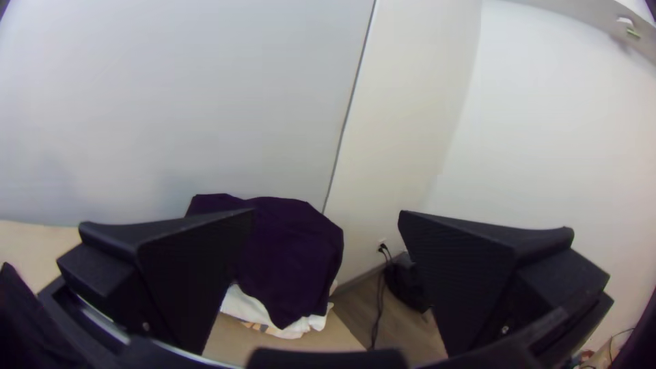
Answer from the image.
Does the spot at pixel (481, 188) appear deeper in the image than the spot at pixel (423, 70)? (Y/N)
=> Y.
Please compare the spot at pixel (434, 103) and the spot at pixel (358, 281) and say which is nearer to the camera.
=> spot at pixel (434, 103)
distance the spot at pixel (423, 70) and the spot at pixel (481, 188)
[m] No need to be exact. Digits only.
=> 0.82
What's the z-distance of the spot at pixel (378, 178) from the camera in m? No need to be exact. Digits only.
=> 1.02
Along the viewing direction, how far away is the spot at pixel (506, 66) in m? No need to be exact. Digits only.
=> 1.03
